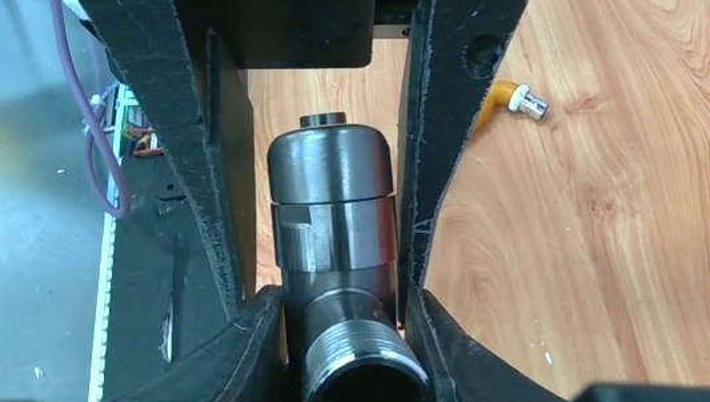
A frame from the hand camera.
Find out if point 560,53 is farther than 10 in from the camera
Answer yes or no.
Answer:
yes
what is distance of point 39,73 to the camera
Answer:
0.584 m
